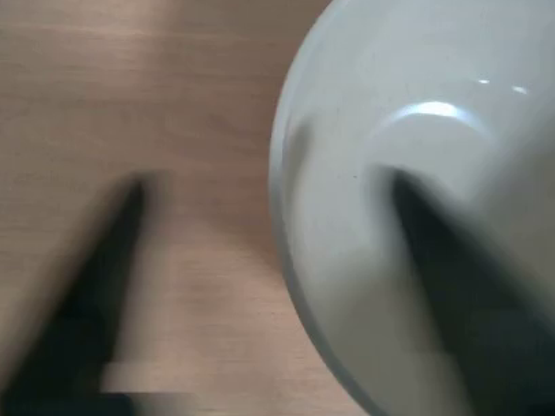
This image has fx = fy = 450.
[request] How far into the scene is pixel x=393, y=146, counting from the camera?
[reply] roughly 19.9 centimeters
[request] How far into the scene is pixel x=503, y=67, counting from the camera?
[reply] roughly 17.0 centimeters
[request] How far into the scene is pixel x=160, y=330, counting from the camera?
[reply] roughly 16.8 centimeters
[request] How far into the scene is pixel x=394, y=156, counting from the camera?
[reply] roughly 19.9 centimeters
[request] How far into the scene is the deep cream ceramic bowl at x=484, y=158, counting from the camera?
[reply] roughly 20.9 centimeters
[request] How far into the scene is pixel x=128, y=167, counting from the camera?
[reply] roughly 17.4 centimeters
